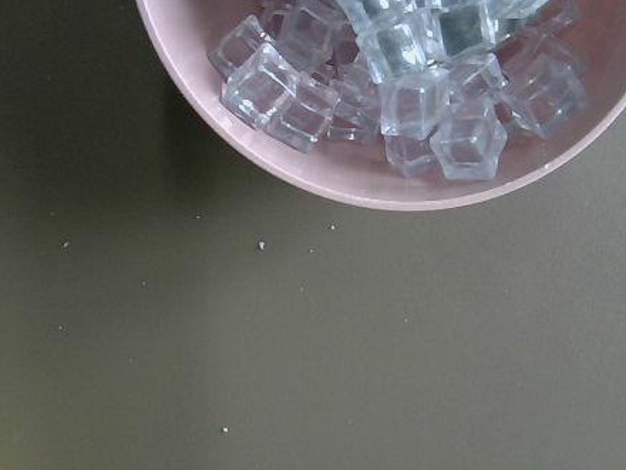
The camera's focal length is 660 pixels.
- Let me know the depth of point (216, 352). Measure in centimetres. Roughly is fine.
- 35 centimetres
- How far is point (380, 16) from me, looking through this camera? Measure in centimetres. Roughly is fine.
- 24 centimetres
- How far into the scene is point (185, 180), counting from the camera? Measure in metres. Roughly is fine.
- 0.33 metres
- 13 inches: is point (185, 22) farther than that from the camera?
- no
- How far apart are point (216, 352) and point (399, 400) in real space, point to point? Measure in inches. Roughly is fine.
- 4 inches
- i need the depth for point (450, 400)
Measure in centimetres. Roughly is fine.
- 35 centimetres
